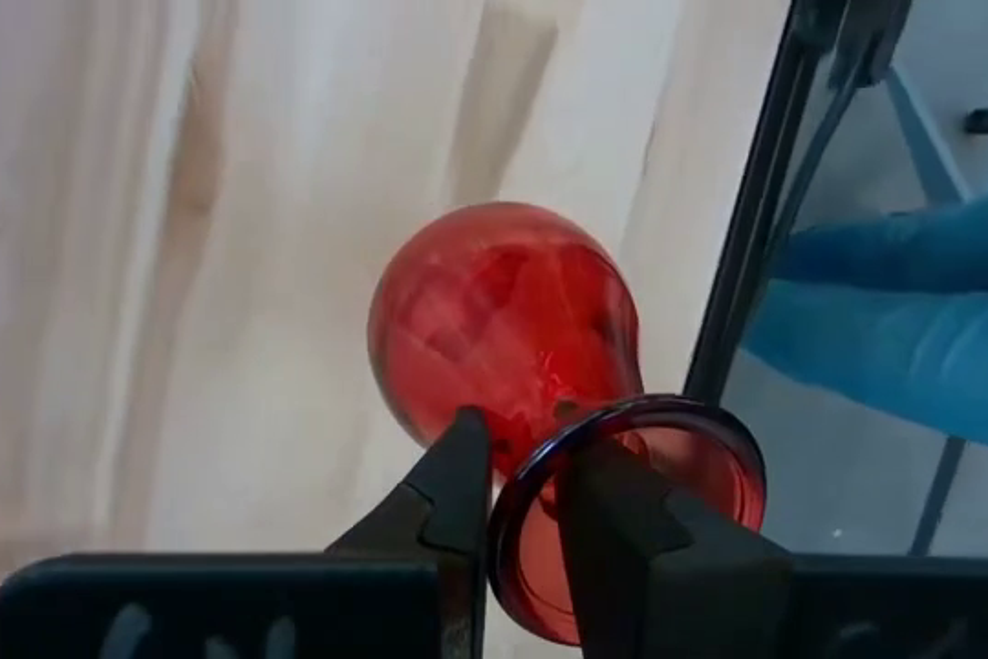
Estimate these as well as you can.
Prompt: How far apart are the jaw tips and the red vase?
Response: ~1 inch

